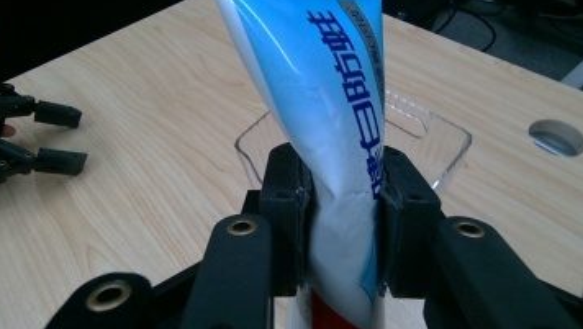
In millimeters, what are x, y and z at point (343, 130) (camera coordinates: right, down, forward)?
(11, -7, 75)

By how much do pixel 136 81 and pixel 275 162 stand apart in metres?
0.42

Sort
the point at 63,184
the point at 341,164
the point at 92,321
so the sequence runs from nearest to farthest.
the point at 92,321 → the point at 341,164 → the point at 63,184

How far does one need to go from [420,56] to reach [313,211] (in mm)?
405

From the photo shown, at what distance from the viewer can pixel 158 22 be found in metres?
0.54

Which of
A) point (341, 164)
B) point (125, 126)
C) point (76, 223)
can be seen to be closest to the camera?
point (341, 164)

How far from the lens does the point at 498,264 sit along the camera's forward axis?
0.06 metres

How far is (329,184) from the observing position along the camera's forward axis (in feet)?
0.25

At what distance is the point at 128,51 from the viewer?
496 millimetres

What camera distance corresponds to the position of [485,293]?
0.05m

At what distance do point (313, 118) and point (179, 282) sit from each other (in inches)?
1.62

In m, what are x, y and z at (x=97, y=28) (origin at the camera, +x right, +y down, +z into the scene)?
(-0.393, -0.276, 0.731)

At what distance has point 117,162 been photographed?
36.6 cm

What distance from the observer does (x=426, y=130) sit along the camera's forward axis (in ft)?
0.71

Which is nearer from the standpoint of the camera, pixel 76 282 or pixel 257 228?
pixel 257 228

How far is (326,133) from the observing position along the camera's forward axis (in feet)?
0.24

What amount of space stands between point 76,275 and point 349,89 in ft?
0.99

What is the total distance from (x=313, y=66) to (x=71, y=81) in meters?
0.50

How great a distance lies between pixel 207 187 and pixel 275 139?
12.1 cm

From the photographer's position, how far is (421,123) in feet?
0.71

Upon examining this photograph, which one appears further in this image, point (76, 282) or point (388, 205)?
point (76, 282)

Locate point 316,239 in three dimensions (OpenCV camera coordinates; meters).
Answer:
(0.006, 0.017, 0.081)

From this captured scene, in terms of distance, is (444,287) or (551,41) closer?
(444,287)
